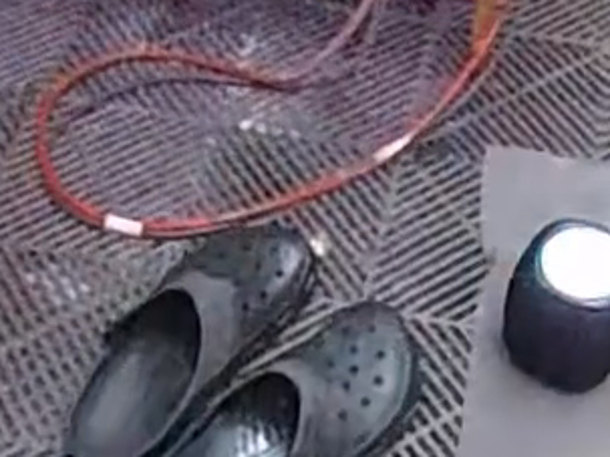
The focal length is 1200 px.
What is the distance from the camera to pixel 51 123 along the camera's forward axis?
132.4 cm

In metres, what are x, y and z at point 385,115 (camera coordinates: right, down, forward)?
(0.086, -0.120, 1.275)

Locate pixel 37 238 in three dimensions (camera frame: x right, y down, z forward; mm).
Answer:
(-265, 10, 1208)

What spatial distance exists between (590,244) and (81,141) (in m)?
0.59

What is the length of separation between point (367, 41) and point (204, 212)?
26.9 centimetres

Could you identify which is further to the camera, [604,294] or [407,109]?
[407,109]

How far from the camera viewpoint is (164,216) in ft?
4.00

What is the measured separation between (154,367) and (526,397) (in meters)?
0.33

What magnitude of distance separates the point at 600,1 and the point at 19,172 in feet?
2.24

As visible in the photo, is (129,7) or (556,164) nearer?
(556,164)

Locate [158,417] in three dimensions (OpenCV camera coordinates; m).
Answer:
(-0.127, 0.164, 1.044)

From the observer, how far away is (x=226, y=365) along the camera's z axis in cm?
106.0

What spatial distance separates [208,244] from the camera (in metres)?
1.15

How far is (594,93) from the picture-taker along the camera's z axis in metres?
1.30

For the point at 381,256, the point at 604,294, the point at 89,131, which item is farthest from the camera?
the point at 89,131

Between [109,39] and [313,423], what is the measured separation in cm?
60.2

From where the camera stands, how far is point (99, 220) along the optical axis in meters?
1.20

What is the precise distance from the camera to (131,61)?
1.36 meters

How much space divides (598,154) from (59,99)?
588mm

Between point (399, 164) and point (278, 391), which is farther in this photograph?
point (399, 164)

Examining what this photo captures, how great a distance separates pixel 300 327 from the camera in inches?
42.19

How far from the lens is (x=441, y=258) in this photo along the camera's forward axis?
1.17 metres

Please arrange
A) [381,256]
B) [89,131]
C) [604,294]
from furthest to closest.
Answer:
[89,131] > [381,256] > [604,294]
